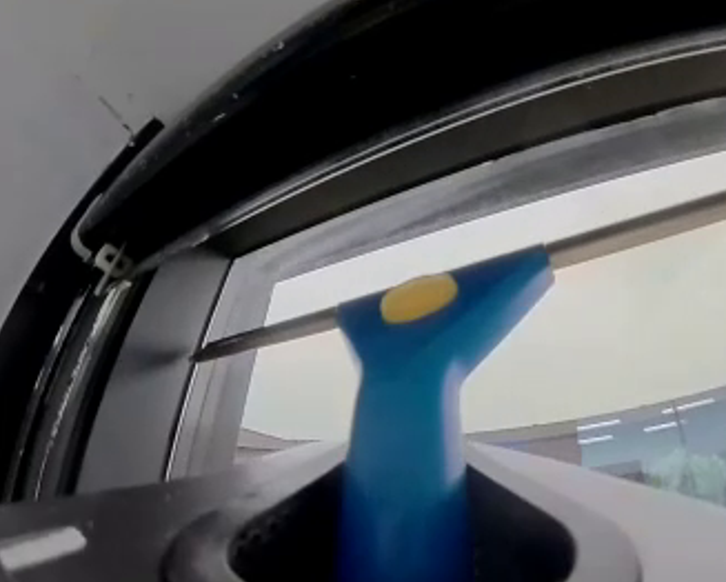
Operator: Let me know whether the surface at (542, 263) is farther from the camera than 7 cm. Write 1 for yes and 0 for no.
Robot: 1
Operator: What's the z-distance of the squeegee at pixel (409, 389) from the camera? Give it in centimetres. Tell me briefly.
Robot: Depth: 9.0 cm.
Operator: Tell me whether the surface at (254, 76) is closer to the camera than the surface at (172, 396). Write 1 for yes and 0 for no.
Robot: 1
